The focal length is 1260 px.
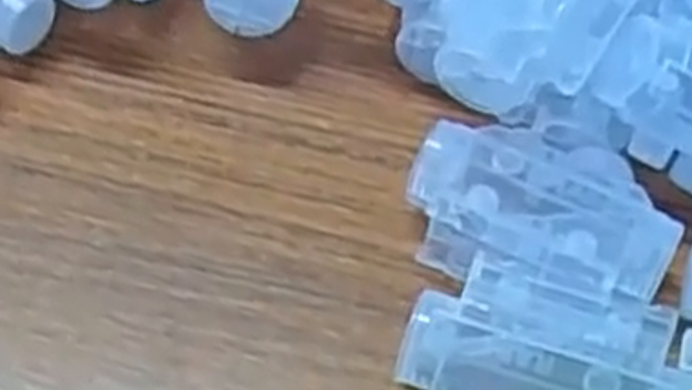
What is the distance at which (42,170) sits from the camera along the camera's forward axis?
1.160 feet

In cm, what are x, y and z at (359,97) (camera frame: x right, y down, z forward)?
(0.4, -2.8, 37.0)

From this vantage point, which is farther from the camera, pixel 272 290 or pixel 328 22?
pixel 328 22

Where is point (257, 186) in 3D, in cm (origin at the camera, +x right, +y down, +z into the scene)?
(-2.5, -0.2, 35.1)

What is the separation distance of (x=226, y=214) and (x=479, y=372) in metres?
0.09

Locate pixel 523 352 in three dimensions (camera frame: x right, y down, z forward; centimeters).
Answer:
(4.1, 3.7, 29.3)

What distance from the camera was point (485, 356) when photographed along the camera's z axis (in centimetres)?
29.5

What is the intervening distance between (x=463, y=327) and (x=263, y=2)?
0.374 feet

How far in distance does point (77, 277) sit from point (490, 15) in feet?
0.42

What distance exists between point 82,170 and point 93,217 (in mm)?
16

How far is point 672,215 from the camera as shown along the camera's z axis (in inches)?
12.95

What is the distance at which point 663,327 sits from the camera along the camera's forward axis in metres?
0.29

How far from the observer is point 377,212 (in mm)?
348

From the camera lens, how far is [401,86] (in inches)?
14.67

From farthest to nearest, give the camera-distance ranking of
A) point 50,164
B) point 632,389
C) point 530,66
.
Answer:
point 50,164 > point 530,66 > point 632,389

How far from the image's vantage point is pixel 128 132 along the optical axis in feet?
1.18

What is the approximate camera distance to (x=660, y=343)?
29.3cm

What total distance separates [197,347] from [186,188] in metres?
0.05

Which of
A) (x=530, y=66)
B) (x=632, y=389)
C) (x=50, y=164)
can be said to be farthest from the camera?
(x=50, y=164)

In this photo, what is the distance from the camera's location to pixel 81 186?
35.0 cm

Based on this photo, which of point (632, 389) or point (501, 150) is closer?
point (632, 389)

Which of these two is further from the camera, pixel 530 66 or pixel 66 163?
pixel 66 163
